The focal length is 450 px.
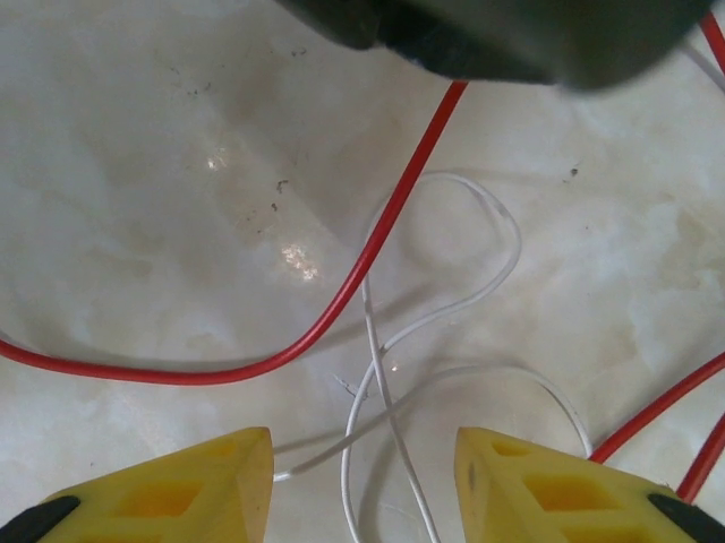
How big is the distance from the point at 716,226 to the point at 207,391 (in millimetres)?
145

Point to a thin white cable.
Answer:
(517, 240)

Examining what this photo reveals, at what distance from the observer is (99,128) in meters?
0.116

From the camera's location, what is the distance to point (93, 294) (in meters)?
0.114

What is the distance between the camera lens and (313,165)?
11.8cm

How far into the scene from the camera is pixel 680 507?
60mm

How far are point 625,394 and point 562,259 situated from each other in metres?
0.040

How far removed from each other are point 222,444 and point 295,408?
0.036 meters

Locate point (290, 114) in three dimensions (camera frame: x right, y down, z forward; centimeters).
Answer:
(-1.9, -4.3, 11.9)

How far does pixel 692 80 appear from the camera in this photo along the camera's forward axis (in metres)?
0.124

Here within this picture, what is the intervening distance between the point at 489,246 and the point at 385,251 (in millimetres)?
28

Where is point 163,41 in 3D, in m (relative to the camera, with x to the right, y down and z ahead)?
(-0.053, -0.063, 0.118)

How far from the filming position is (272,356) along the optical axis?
115 mm

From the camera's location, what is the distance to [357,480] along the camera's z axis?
115 mm

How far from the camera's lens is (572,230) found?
0.396 feet
